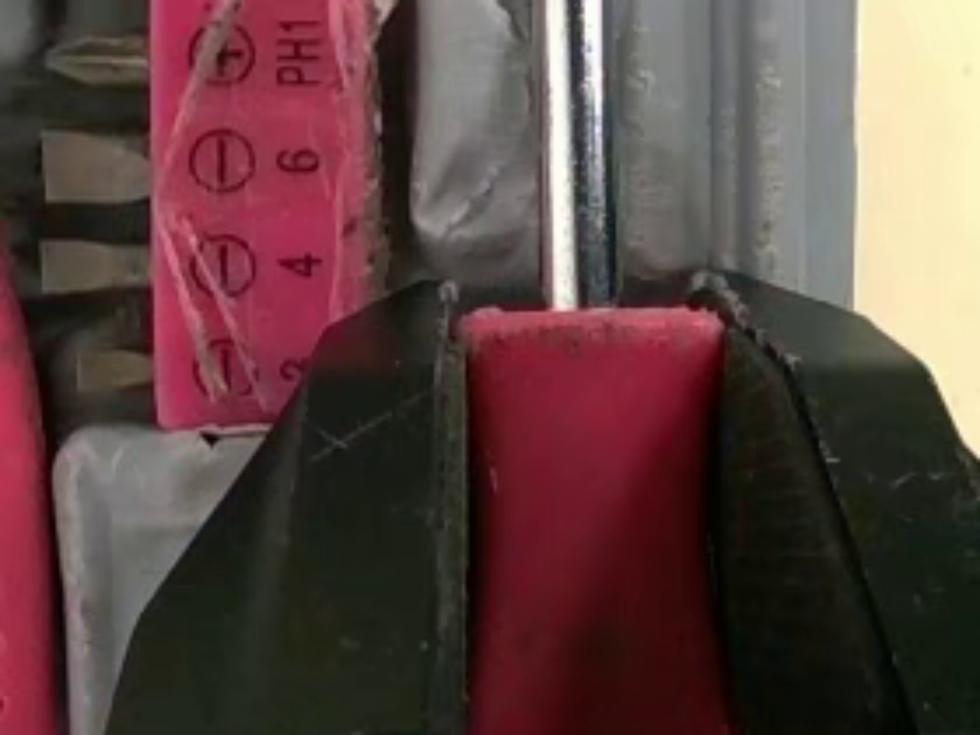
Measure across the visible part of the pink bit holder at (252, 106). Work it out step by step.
Physical span ≈ 1.6 cm
Edge pixels: (152, 106), (379, 106)
Apparent span = 379 - 152 = 227 px
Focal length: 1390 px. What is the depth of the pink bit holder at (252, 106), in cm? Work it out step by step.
Distance = focal length × physical span / apparent span = 1390 × 1.6 / 227 = 9.8 cm
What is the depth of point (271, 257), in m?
0.10
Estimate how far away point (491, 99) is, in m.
0.10
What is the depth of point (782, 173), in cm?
10.7
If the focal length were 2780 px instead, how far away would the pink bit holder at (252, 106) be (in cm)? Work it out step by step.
Distance = focal length × physical span / apparent span = 2780 × 1.6 / 227 = 19.6 cm
